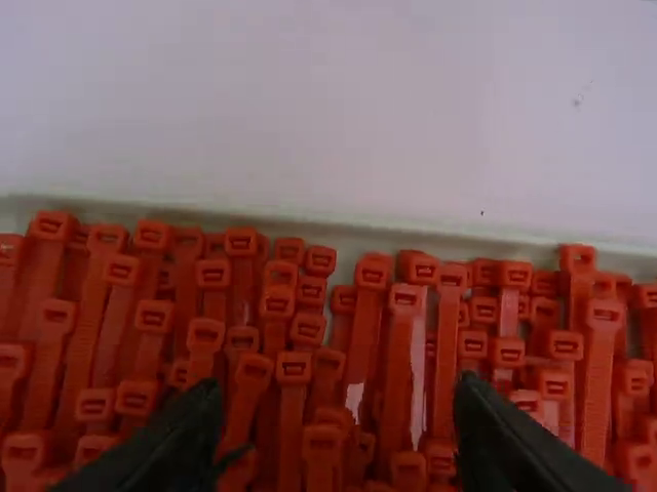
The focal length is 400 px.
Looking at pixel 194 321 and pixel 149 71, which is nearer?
pixel 194 321

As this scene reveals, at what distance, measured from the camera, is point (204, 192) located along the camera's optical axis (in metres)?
0.128

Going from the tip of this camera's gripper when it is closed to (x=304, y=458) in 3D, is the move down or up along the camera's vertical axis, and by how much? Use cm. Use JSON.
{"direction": "down", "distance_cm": 1.7}

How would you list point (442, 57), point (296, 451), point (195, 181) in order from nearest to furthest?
point (296, 451) → point (195, 181) → point (442, 57)

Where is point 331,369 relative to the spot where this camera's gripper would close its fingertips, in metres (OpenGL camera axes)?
(-0.002, 0.002, -0.014)

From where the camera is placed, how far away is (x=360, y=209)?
0.439 feet

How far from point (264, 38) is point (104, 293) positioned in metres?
0.103

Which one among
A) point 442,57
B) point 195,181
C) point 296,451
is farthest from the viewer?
point 442,57

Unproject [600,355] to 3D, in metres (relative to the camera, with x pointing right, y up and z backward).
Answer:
(0.074, -0.030, -0.112)

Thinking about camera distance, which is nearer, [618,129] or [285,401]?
[285,401]

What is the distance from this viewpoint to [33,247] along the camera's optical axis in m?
0.109

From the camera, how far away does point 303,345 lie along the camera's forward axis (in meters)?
0.108

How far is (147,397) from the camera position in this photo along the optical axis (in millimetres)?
100

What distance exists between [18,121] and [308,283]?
10.6cm

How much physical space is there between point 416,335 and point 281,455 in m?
0.048

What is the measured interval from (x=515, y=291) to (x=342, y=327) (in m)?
0.053

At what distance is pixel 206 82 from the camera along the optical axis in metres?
0.137

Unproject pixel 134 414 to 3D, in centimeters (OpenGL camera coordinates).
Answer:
(-5.1, -4.1, -9.9)

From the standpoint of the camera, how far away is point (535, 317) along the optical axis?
0.122 m

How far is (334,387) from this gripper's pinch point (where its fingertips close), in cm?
1.4

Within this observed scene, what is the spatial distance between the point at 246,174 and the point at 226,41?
5.2cm

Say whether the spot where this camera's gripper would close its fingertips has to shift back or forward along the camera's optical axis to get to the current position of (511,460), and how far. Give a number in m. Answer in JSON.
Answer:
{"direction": "back", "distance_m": 0.029}

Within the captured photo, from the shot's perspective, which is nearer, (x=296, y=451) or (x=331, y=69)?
(x=296, y=451)

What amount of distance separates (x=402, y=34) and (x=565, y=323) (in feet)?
0.388

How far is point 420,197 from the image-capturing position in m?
0.138

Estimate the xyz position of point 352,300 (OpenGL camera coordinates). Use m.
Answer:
(0.004, -0.015, -0.117)

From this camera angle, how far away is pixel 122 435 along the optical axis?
0.322 feet
